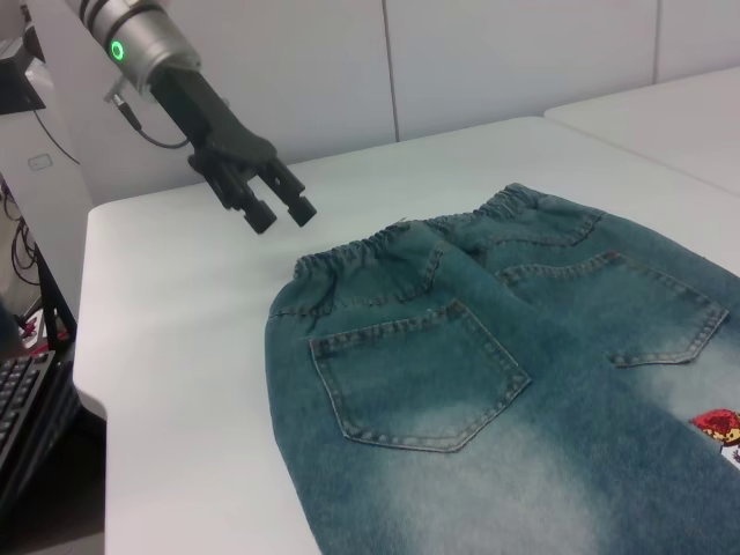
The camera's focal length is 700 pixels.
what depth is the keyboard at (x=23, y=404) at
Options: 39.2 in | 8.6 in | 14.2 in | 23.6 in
23.6 in
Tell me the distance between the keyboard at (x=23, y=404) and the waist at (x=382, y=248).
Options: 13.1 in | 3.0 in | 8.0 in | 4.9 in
13.1 in
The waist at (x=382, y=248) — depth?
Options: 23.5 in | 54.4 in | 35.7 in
23.5 in
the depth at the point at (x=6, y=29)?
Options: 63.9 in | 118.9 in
63.9 in
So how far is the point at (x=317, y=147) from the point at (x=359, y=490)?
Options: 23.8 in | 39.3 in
23.8 in
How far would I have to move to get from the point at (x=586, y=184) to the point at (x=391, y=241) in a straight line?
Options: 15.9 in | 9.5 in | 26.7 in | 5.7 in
9.5 in
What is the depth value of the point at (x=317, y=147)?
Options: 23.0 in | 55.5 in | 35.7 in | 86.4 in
35.7 in
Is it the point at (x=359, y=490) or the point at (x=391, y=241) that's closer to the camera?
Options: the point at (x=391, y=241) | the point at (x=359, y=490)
the point at (x=359, y=490)
